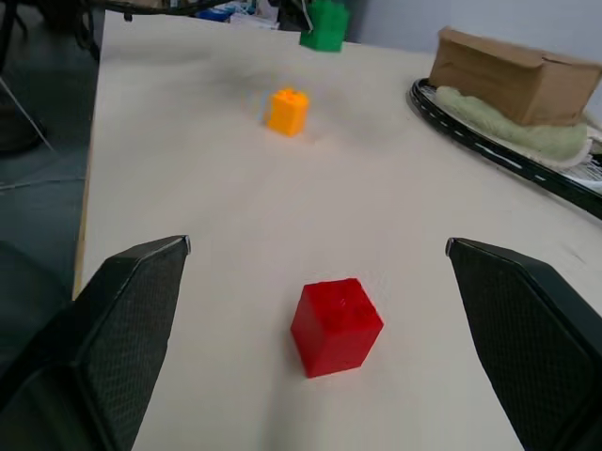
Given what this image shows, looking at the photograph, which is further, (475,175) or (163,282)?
(475,175)

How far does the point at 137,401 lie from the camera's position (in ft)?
0.221

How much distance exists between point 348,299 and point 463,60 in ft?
1.766

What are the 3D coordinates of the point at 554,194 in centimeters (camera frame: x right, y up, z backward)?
(28.5, 3.2, -40.6)

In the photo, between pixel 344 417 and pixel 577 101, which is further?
pixel 577 101

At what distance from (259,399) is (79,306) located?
0.125 metres

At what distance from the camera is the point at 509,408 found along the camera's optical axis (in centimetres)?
7.2

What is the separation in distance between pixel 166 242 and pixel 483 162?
0.441 metres

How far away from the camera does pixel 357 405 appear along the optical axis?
6.76 inches

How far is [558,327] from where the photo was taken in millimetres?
61

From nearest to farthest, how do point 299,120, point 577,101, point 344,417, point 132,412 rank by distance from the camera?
point 132,412
point 344,417
point 299,120
point 577,101

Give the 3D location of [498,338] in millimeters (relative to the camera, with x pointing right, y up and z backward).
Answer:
(42, -24, -76)

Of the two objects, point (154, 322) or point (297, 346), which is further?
point (297, 346)

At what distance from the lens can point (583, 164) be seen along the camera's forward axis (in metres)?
0.486

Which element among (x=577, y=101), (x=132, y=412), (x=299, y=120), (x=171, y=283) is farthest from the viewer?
(x=577, y=101)

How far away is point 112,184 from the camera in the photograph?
0.875 feet

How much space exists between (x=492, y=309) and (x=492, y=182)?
1.212ft

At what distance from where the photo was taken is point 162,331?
3.20 inches

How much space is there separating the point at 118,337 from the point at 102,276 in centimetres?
1.3

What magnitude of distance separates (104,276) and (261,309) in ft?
0.470

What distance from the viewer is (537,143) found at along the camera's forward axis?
48.1 centimetres

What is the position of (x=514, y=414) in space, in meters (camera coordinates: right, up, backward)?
(0.042, -0.037, -0.071)

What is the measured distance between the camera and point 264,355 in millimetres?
184
